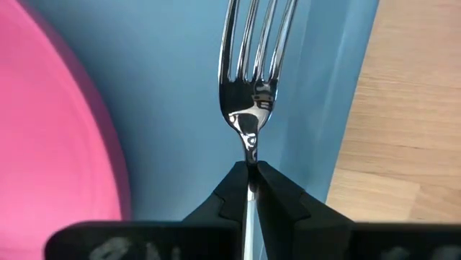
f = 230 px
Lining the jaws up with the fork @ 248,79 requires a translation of 0.3 centimeters left and 4.2 centimeters up.
